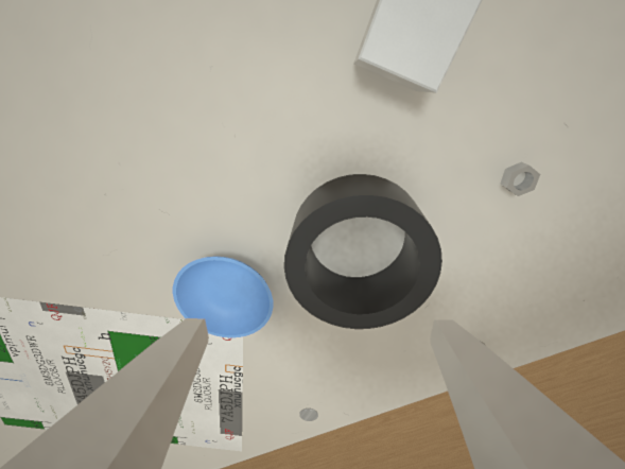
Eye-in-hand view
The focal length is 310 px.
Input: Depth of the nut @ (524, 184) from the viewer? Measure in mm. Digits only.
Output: 213
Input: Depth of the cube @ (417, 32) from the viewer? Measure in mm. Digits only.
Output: 146
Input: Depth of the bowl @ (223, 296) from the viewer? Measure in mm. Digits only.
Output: 275
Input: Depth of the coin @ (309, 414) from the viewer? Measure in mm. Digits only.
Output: 344
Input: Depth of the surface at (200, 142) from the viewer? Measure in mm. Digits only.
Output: 220
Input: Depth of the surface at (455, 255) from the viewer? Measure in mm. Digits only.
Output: 246
